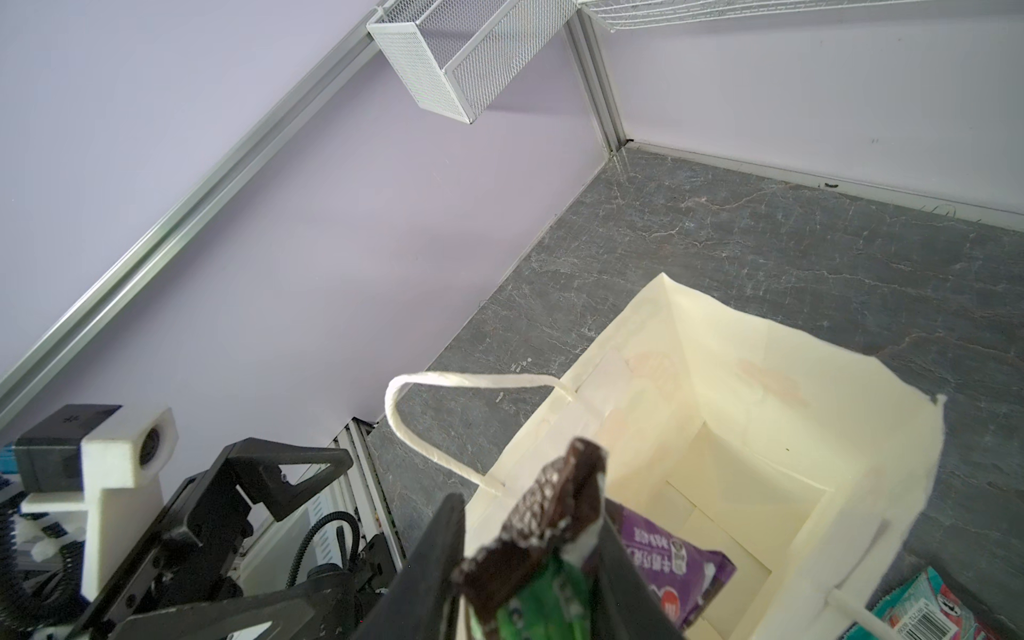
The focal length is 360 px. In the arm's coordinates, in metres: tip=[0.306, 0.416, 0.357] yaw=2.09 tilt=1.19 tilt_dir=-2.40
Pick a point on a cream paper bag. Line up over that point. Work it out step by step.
Cream paper bag: pixel (773, 445)
Spot straight below the gripper: (694, 577)
Gap right in the picture: about 0.094 m
Gap up in the picture: about 0.075 m
Picture right, in the arm's axes = (cos(yaw), sin(yaw)) = (cos(2.09), sin(2.09)) = (-0.496, 0.868)
Picture up, in the arm's axes = (-sin(yaw), cos(yaw)) = (-0.868, -0.496)
Move = gap right * picture right + gap up * picture up = 0.094 * (-0.496, 0.868) + 0.075 * (-0.868, -0.496) = (-0.112, 0.044) m
New position = tip + move = (0.306, 0.416) + (-0.112, 0.044) = (0.194, 0.460) m
Length of the move = sqrt((-0.112)^2 + 0.044^2) = 0.120 m
Already lined up (within 0.02 m)? 0.120 >= 0.02, so no
